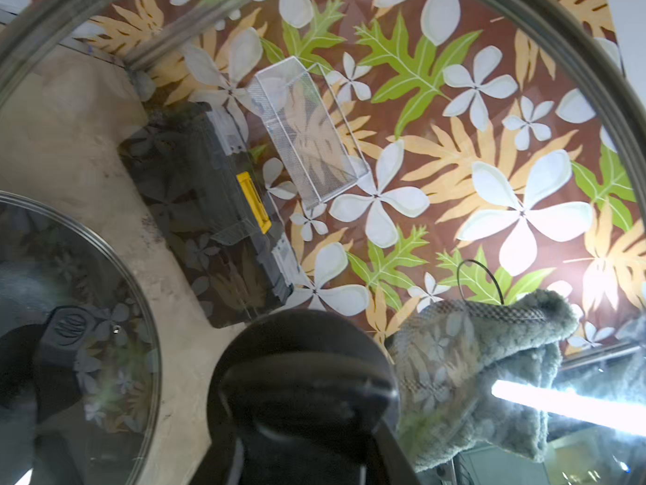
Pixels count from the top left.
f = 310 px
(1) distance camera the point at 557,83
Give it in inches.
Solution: 25.6
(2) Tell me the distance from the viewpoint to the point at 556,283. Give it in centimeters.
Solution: 74.1
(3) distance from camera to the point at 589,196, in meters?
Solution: 0.691
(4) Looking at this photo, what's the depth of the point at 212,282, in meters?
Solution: 0.616
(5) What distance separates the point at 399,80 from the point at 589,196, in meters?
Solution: 0.465
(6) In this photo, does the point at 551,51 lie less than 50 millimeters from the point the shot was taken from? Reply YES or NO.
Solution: NO
